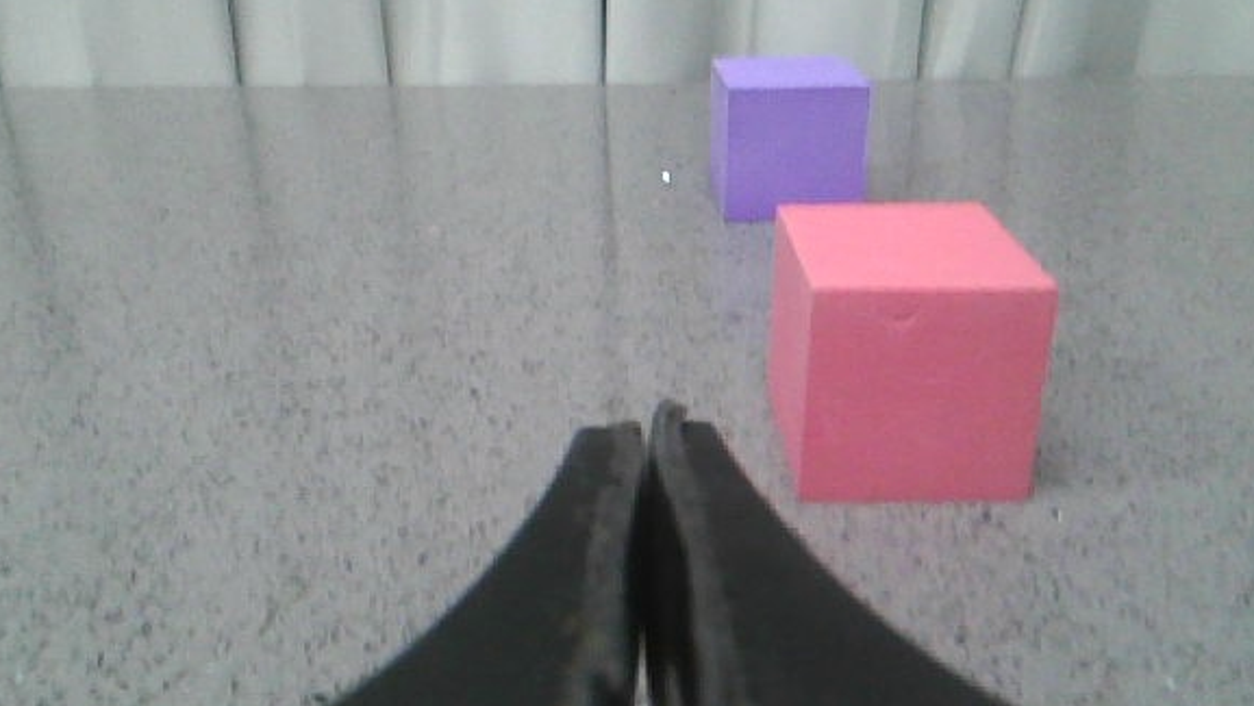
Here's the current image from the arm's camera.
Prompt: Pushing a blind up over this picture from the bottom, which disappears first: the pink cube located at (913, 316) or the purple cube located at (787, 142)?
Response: The pink cube.

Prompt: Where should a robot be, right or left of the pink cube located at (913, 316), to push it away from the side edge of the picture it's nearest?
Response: Right.

